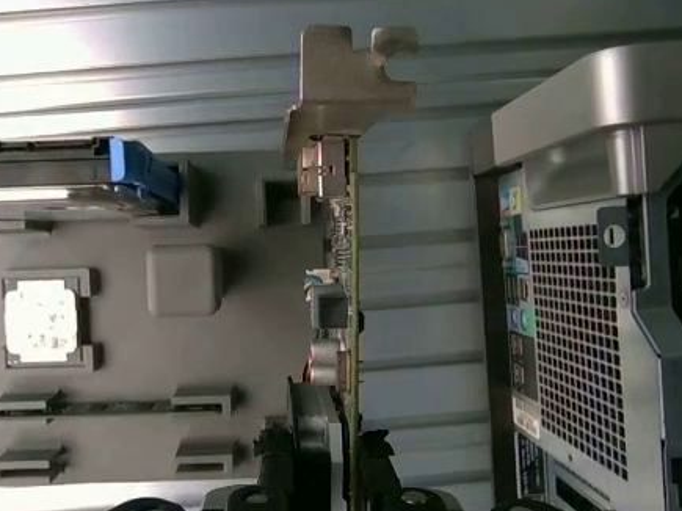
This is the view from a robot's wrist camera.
Length of the straight line joining the spot at (270, 2) and the spot at (220, 441)? Answer in millimetres.
=> about 283 millimeters
Length of the straight line joining the spot at (245, 492) and the spot at (232, 411)? Answer in millimetres.
=> about 290 millimeters
Length of the straight line joining the spot at (446, 453) and the spot at (130, 246)? Answer in millimetres.
=> about 243 millimeters
Depth estimate for the spot at (446, 453), please. Answer in millimetres.
=> about 405 millimeters
Along the optical axis, what's the offset from the spot at (245, 492) to the spot at (130, 246)? Answer in millimetres.
=> about 272 millimeters
I need to know: is the spot at (220, 441) over 550 millimeters from the camera?
=> no
Need depth of the spot at (232, 411) from the camera. Answer in millimetres.
=> about 388 millimeters
How far away from the viewer does the spot at (3, 315) sit? Answer in millimetres.
=> about 366 millimeters
